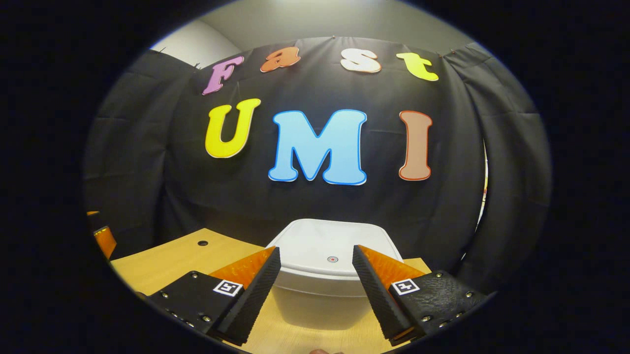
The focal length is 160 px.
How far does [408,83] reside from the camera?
0.437 metres

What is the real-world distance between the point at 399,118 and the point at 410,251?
61.4 centimetres

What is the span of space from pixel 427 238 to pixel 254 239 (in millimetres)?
762

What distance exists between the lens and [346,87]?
47.8 centimetres

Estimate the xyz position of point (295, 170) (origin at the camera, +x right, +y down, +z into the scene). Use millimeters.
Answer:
(-73, -43, 523)

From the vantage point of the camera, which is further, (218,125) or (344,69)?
(218,125)

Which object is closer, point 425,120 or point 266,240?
point 425,120

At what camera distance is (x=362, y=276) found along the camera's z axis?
0.341 feet

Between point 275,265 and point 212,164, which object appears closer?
point 275,265

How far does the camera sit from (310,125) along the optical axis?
0.502m

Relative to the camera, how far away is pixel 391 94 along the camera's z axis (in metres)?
0.455

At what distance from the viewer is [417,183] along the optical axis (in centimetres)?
49.6

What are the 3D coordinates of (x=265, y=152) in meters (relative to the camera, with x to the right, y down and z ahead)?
(-0.191, -0.122, 0.543)

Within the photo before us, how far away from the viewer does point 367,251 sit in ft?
0.416

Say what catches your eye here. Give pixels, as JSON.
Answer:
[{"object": "white desktop bin", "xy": [315, 300]}]

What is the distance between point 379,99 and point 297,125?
32.4cm

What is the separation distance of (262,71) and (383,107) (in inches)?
22.49

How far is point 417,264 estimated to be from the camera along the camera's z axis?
48.4cm
